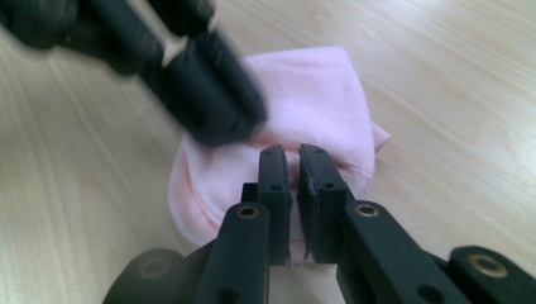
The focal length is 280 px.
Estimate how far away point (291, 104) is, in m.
0.111
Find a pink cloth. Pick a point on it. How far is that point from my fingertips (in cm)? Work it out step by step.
Where the fingertips would meet: pixel (289, 167), depth ≈ 11.2 cm
Pink cloth: pixel (307, 81), depth ≈ 11.5 cm
Ahead = object depth − fingertip depth = 11.5 − 11.2 = 0.3 cm
Right of the fingertips ≈ 0.8 cm
Down from the fingertips ≈ -3.6 cm
Total distance = √(ahead² + right² + down²) = √(0.3² + 0.8² + (-3.6)²) = 3.7 cm
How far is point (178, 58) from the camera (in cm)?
8.5
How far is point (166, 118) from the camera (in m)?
0.149
